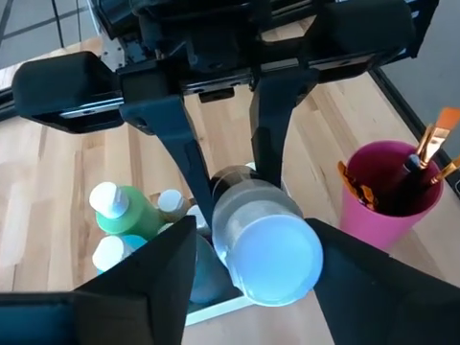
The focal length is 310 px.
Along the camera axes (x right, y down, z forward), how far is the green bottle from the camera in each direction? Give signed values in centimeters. (-8.5, 3.7, 28.2)
